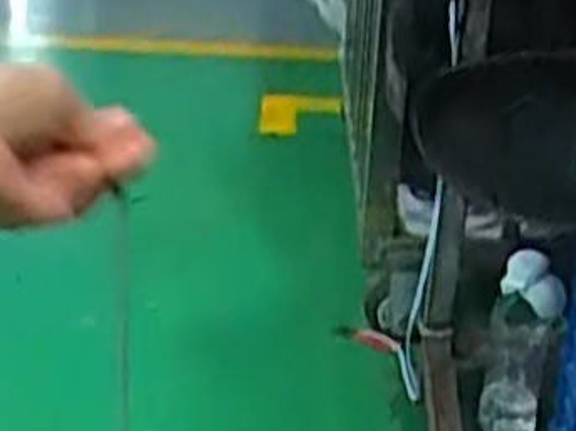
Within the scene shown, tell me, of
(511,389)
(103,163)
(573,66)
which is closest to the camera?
(103,163)

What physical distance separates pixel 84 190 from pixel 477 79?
0.719 m

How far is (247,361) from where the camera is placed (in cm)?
148.8

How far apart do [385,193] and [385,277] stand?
4.49 inches

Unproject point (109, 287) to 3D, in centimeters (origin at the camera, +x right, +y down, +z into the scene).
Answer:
(-9.2, 3.7, 60.4)

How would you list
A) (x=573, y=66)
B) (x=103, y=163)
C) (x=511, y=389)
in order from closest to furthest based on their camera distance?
(x=103, y=163) → (x=573, y=66) → (x=511, y=389)

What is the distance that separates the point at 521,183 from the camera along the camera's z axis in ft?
4.212

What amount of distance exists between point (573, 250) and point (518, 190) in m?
0.088

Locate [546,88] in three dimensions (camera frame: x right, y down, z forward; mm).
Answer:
(250, -124, 1170)

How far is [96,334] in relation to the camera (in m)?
0.638

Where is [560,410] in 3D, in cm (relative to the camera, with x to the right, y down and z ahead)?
(30.2, 21.7, 133.0)

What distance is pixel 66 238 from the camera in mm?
545

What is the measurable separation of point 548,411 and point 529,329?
0.100 metres

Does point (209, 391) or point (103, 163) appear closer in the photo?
point (103, 163)

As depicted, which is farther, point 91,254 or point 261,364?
point 261,364

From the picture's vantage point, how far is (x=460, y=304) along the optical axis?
4.648 feet

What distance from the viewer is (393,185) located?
1524mm

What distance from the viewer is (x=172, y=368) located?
143.8 cm

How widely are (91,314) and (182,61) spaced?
1.806m

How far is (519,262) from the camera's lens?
52.07 inches

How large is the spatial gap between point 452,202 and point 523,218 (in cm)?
7.9

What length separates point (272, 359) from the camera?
1.501 m

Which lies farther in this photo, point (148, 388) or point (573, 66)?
point (148, 388)
